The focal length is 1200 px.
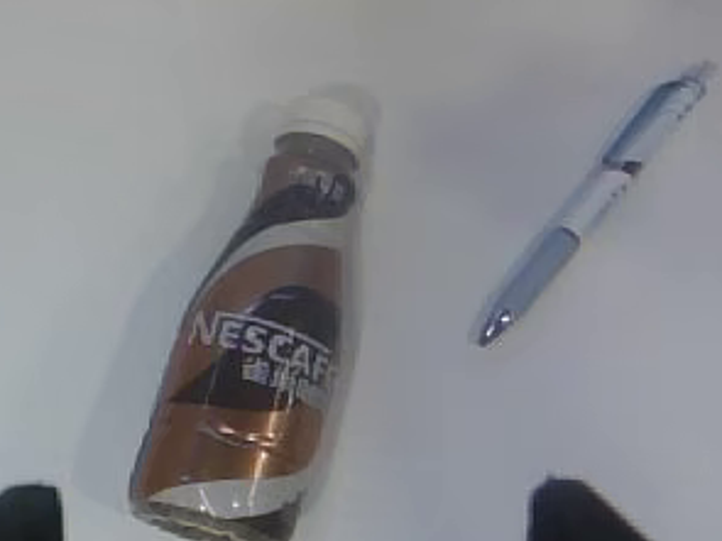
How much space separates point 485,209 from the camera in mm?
474

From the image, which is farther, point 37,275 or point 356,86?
point 356,86

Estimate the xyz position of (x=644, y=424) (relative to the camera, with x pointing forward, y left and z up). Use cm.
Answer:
(45.7, -10.5, -5.7)

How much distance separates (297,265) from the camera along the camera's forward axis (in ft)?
1.355

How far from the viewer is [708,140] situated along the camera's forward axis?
0.489 metres

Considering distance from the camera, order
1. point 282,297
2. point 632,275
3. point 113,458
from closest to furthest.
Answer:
point 282,297
point 113,458
point 632,275

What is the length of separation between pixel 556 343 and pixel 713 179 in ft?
0.304

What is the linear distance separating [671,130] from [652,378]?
0.321 feet

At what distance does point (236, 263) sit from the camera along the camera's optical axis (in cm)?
41.4

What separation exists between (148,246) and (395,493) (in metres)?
0.132

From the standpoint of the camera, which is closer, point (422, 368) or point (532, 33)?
point (422, 368)

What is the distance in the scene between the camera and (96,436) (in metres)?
0.439

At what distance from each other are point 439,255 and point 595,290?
6.1cm

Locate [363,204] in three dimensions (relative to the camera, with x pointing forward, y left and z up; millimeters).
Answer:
(470, -1, 26)

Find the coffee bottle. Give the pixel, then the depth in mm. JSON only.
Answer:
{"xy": [258, 351], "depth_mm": 394}

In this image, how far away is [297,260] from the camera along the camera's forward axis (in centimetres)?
41.4

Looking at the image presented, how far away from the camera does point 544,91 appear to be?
19.24 inches

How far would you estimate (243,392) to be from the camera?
0.389 meters
